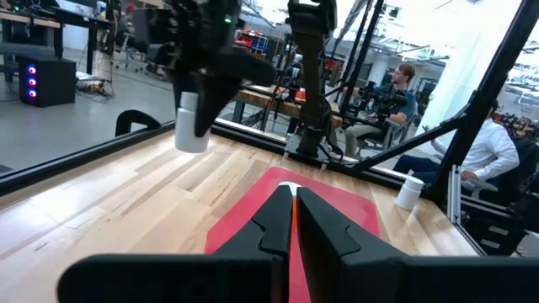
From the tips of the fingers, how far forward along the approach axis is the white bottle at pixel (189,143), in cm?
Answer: Roughly 22.2cm ahead of the tips.
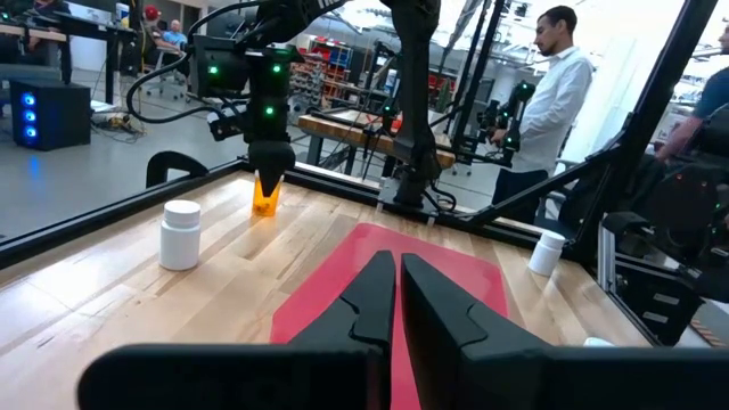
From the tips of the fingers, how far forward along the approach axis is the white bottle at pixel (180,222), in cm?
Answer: Roughly 26.5cm ahead of the tips.
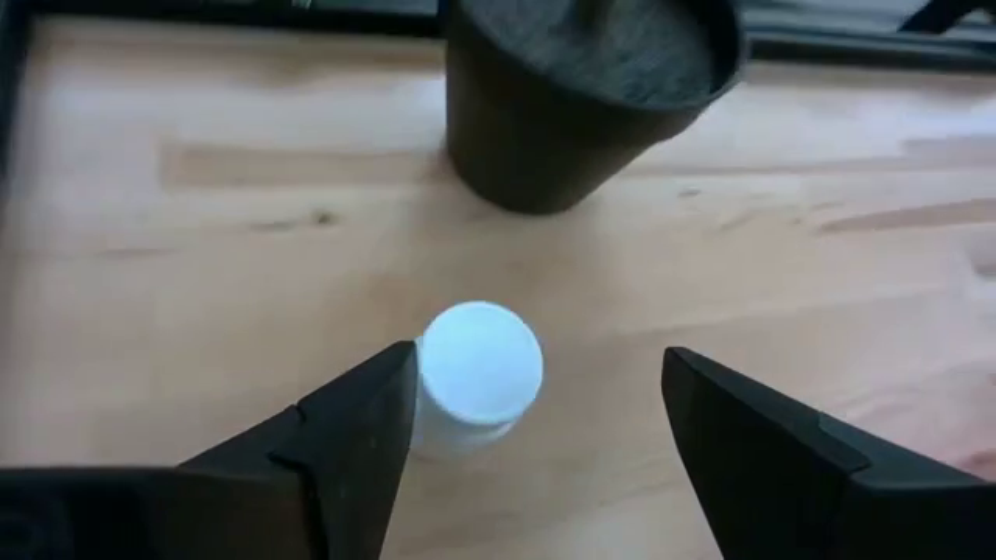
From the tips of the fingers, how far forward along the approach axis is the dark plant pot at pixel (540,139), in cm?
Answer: Roughly 9.9cm ahead of the tips.
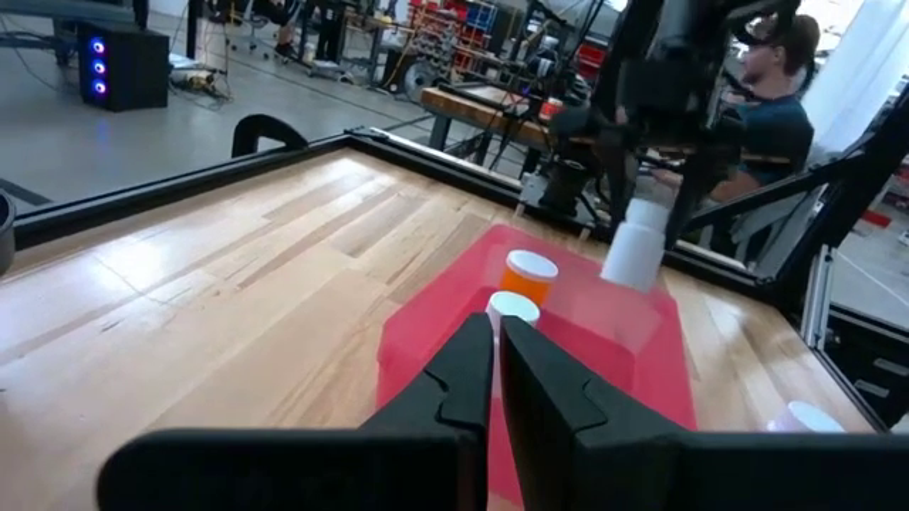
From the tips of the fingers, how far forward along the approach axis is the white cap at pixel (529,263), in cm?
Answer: Roughly 27.6cm ahead of the tips.
